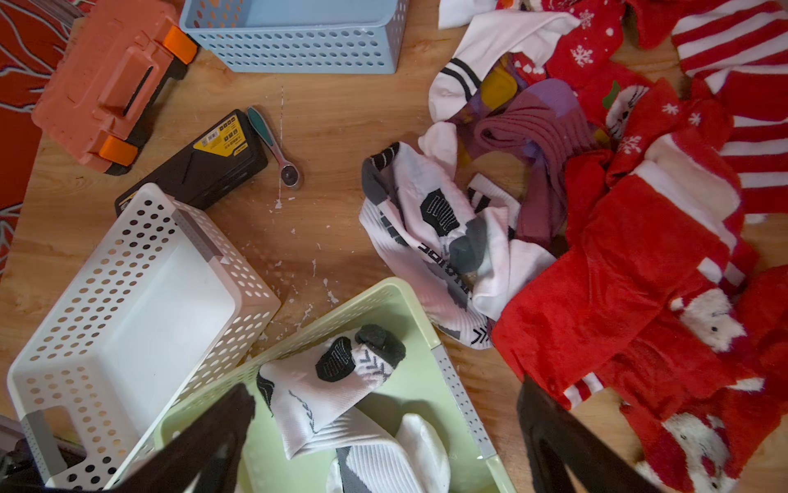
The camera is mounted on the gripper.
- In this image, is the black case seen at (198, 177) less than 7 inches from the tips of the fingers? Return a boolean.
= False
- How far does the sock seen at (310, 385) lie from the point of view of this shot (inches)?
= 10
- Horizontal alignment with the sock seen at (310, 385) requires moving which way, left or right?
= left
